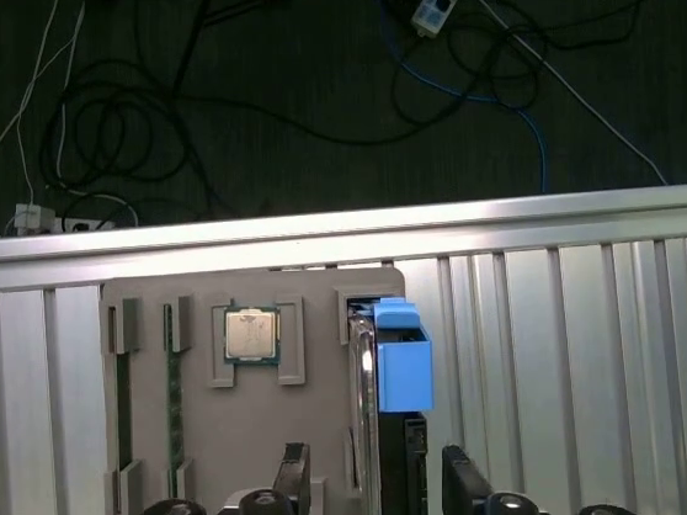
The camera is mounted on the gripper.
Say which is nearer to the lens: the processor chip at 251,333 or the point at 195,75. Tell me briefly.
Pretty sure it's the processor chip at 251,333.
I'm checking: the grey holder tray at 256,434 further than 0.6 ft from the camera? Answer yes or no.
Yes
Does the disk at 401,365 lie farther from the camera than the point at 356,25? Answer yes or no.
No
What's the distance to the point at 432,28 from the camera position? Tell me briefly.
Depth: 4.0 ft.
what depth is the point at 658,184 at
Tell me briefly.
That's 4.0 ft.
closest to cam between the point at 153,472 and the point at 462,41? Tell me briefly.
Pretty sure it's the point at 153,472.
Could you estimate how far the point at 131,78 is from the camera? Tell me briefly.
Close to 4.0 ft.
